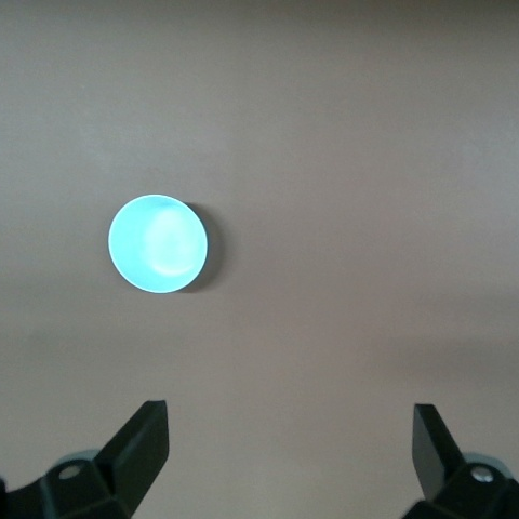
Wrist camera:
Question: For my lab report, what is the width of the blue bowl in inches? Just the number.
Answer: 4.7

